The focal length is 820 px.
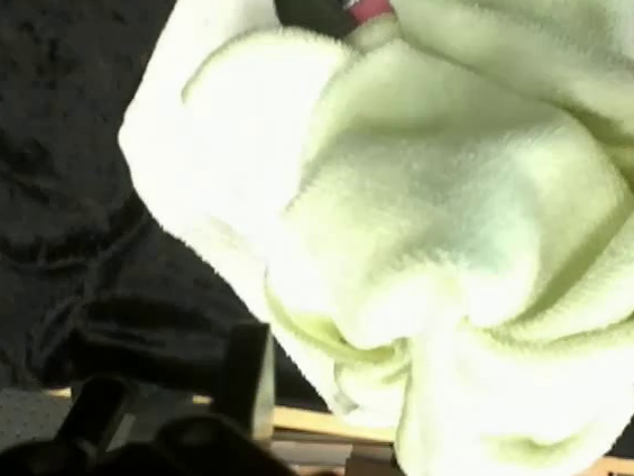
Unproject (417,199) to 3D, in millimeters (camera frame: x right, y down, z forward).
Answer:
(28, -11, 230)

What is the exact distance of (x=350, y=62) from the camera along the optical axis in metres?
0.284

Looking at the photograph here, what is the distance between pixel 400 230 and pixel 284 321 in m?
0.062

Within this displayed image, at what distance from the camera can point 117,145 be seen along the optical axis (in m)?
0.420

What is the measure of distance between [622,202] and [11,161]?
1.041 feet

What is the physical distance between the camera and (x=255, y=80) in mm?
307

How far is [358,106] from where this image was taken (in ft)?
0.872

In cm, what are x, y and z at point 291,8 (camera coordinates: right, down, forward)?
(-1.1, -9.8, 35.0)

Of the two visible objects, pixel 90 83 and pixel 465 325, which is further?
pixel 90 83

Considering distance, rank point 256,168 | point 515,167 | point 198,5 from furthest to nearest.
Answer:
point 198,5 → point 256,168 → point 515,167

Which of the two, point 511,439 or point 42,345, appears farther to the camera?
point 42,345

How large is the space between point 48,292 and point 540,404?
0.321 metres

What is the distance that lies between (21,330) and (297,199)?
311 millimetres

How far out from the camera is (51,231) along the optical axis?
457 millimetres

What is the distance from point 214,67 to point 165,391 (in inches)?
9.44

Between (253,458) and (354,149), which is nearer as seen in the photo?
(253,458)

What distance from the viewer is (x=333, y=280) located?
0.242 metres

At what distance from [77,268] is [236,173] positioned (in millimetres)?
164

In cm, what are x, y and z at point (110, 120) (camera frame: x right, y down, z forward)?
(-10.3, -5.9, 41.4)

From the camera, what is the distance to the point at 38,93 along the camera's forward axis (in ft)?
1.354

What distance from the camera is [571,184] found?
241 millimetres

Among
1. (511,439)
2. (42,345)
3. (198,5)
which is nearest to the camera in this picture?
(511,439)

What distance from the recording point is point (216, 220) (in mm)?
396
